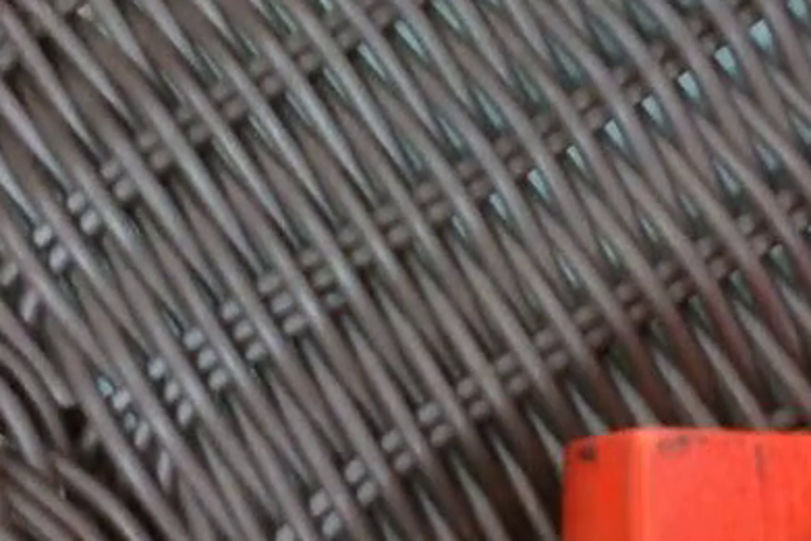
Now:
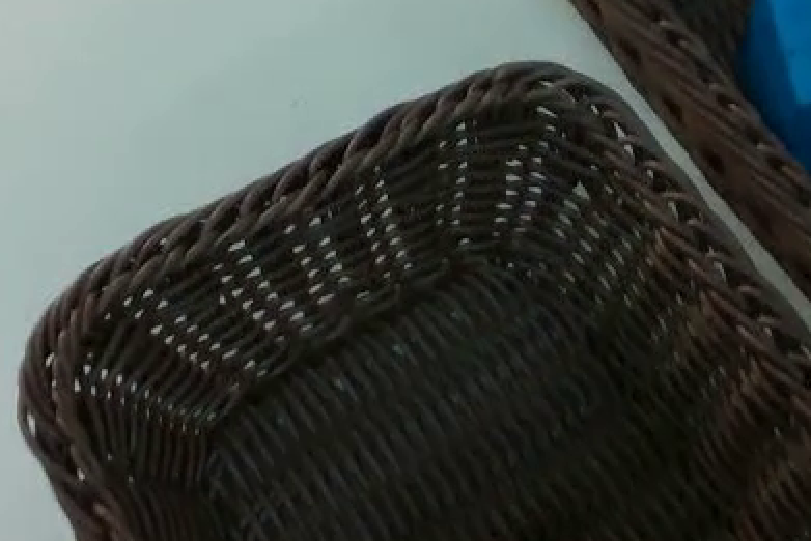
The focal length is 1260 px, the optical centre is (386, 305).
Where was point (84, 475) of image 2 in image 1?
out of view
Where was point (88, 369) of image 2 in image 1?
out of view
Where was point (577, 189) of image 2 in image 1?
out of view
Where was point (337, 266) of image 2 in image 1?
out of view
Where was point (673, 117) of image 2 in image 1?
out of view
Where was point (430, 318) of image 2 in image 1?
out of view
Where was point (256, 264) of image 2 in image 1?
out of view
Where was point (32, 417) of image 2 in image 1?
out of view
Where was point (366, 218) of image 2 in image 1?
out of view
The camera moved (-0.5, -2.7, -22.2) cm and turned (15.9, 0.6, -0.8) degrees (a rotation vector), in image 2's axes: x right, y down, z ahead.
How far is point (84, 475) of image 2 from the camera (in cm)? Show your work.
Match in image 1: out of view, so can't triangulate
Depth by eye ≈ 32.8 cm
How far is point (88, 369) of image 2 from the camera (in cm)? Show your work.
Match in image 1: out of view, so can't triangulate
Depth by eye ≈ 35.0 cm
